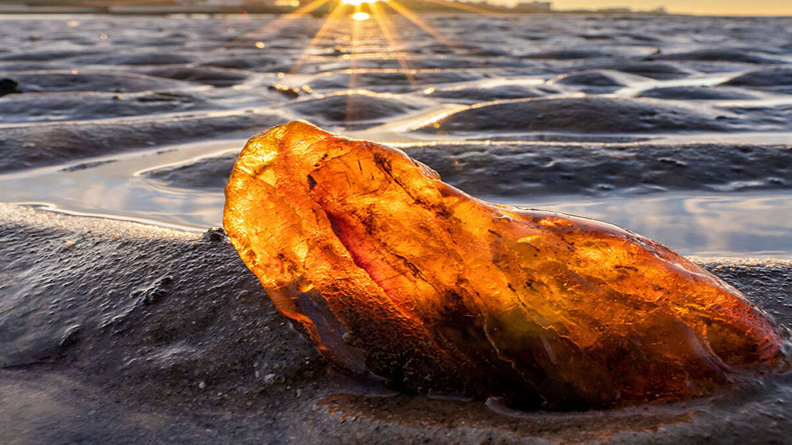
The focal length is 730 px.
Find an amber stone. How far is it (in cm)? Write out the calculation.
Pixel: (481, 283)
Opposite edges: (229, 207), (785, 368)
Size in pixels = sqrt((785 - 229)^2 + (368 - 207)^2) = 579 px
True size ≈ 6.5 cm
Distance from the camera = focal length * true size / size in pixels = 730 * 6.5 / 579 = 8.2 cm
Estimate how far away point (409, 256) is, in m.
0.08
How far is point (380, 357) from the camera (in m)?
0.09
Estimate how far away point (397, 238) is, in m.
0.08
